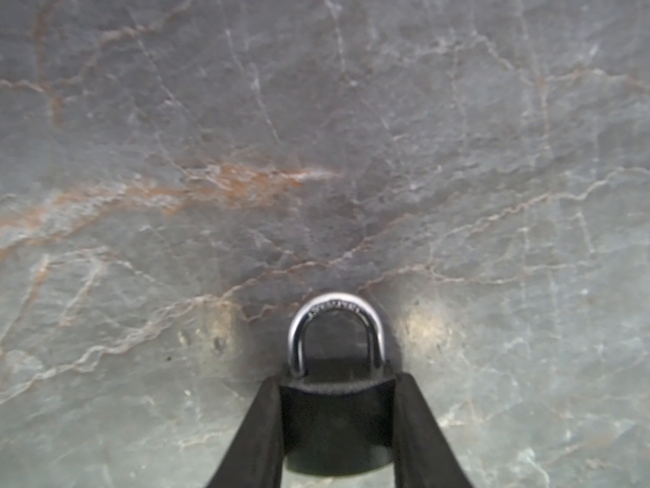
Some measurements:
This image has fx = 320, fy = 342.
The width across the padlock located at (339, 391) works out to 0.031m.
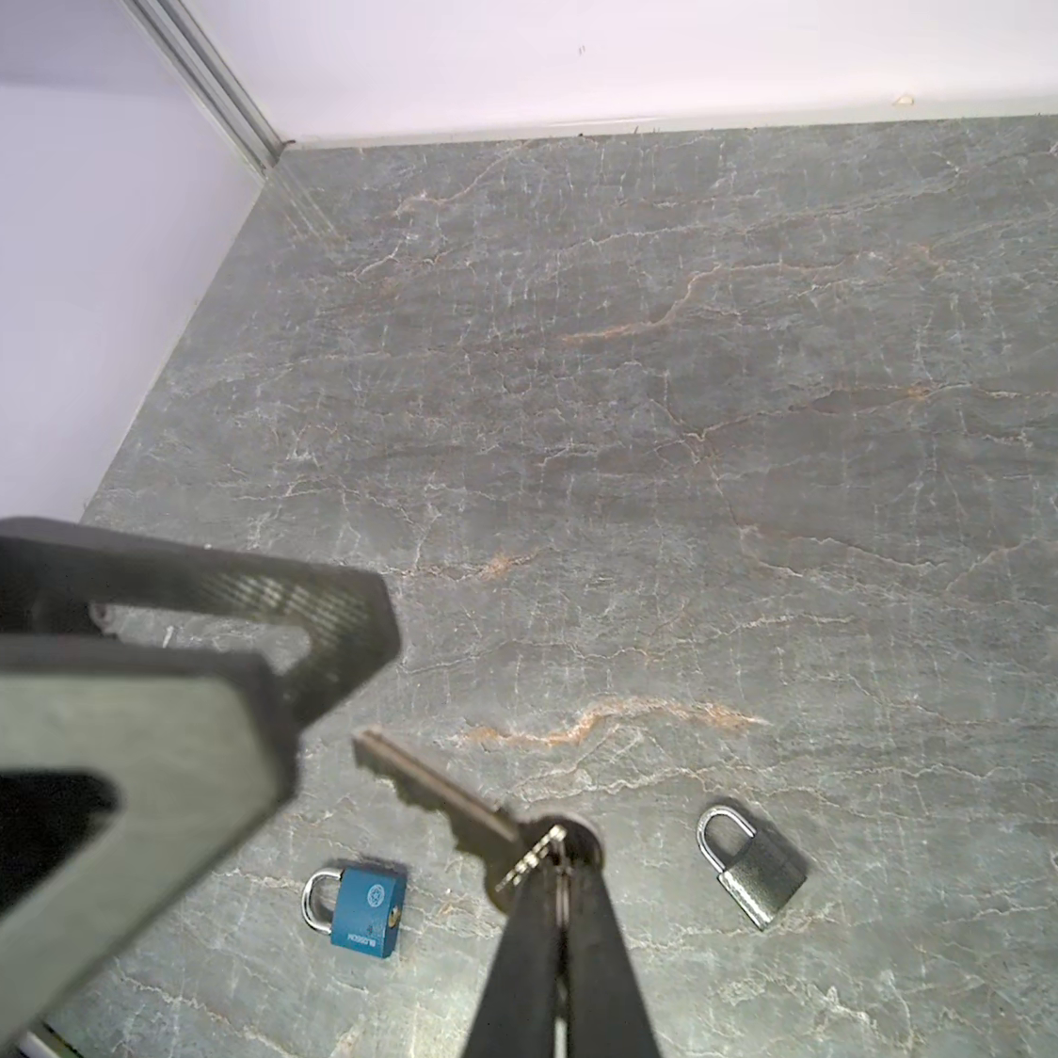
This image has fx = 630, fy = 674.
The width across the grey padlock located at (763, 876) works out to 0.032m.
